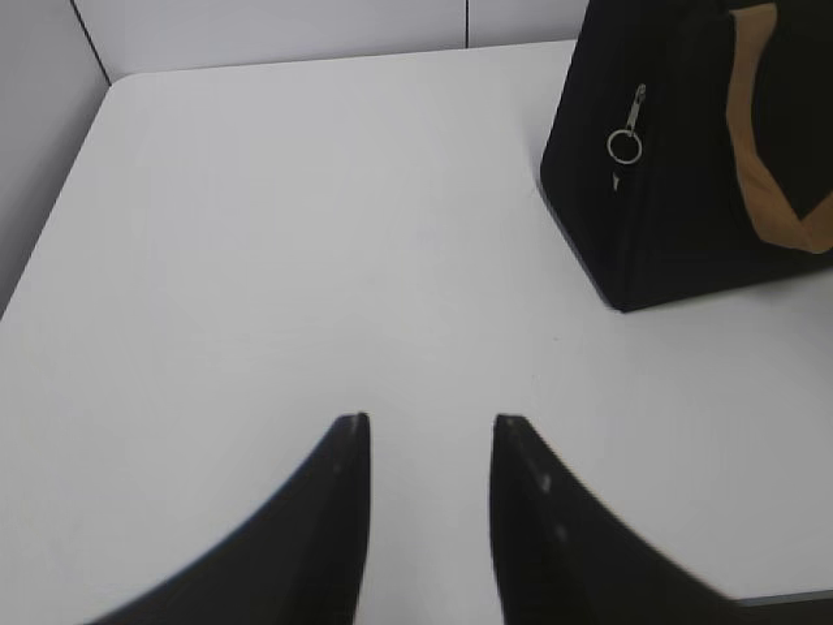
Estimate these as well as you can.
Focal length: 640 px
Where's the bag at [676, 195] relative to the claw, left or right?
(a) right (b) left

a

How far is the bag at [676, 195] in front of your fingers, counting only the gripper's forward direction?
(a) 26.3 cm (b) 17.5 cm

a

